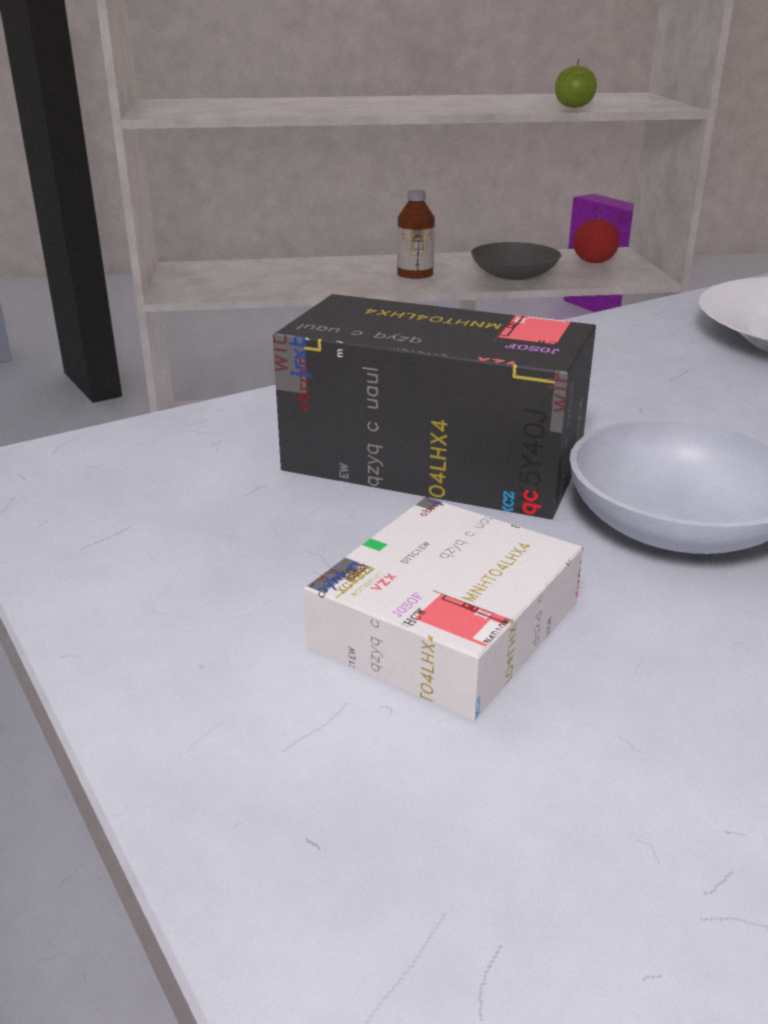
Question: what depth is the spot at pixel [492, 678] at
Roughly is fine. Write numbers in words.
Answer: three hundred twenty millimetres

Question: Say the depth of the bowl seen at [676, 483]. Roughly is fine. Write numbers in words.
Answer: four hundred fifty-six millimetres

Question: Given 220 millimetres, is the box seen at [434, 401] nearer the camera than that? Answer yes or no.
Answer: no

